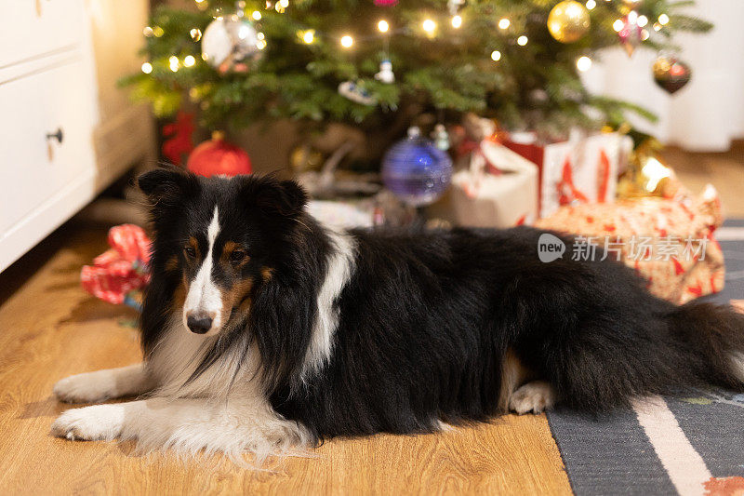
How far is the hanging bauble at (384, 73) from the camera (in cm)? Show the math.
Opposite edges: (384, 60), (384, 83)
Physical span ≈ 10.6 cm
Apparent span = 83 − 60 = 23 px
Focal length ≈ 720 px
Distance from the camera = focal length × physical span / apparent span = 720 × 10.6 / 23 = 331.8 cm
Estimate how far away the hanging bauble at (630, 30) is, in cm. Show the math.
Opposite edges: (633, 10), (629, 56)
Physical span ≈ 20.6 cm
Apparent span = √((633 − 629)² + (56 − 10)²) = 46 px
Distance from the camera = focal length × physical span / apparent span = 720 × 20.6 / 46 = 322.4 cm
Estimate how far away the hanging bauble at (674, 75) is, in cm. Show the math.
Opposite edges: (652, 75), (692, 75)
Physical span ≈ 18.9 cm
Apparent span = 692 − 652 = 40 px
Distance from the camera = focal length × physical span / apparent span = 720 × 18.9 / 40 = 340.2 cm
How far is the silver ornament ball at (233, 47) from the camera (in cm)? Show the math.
Opposite edges: (200, 44), (266, 44)
Physical span ≈ 27.1 cm
Apparent span = 266 − 200 = 66 px
Distance from the camera = focal length × physical span / apparent span = 720 × 27.1 / 66 = 295.6 cm
